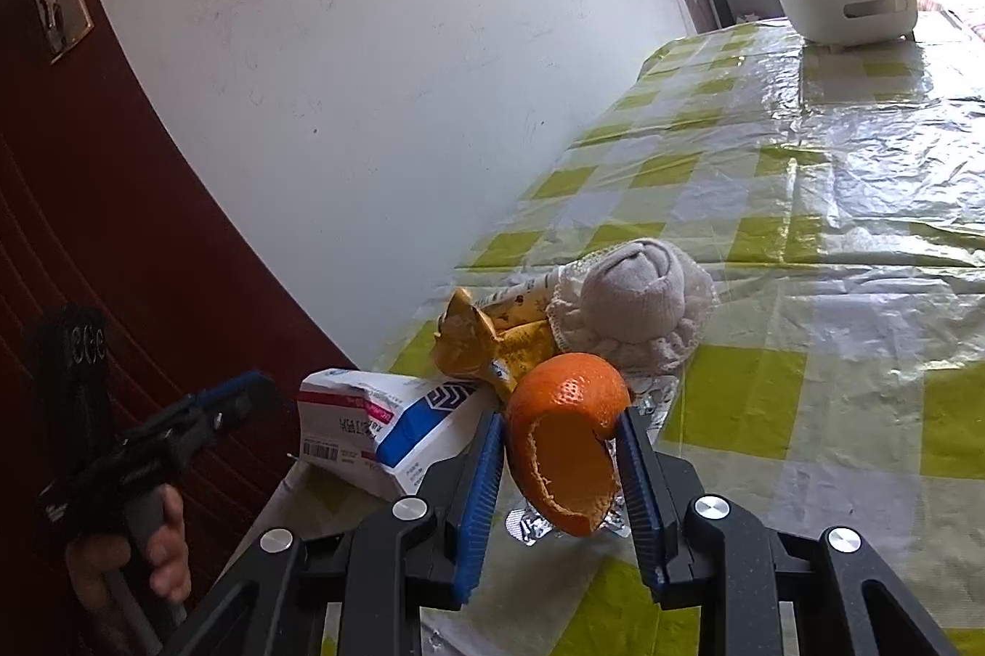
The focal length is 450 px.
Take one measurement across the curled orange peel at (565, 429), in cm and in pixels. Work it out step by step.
Real span ~ 5.1 cm
Endpoints: (552, 523), (576, 353)
Span in pixels = sqrt((576 - 552)**2 + (523 - 353)**2) = 172 px
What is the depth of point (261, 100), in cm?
39.6
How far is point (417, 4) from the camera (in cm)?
53.1
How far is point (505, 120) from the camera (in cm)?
69.6
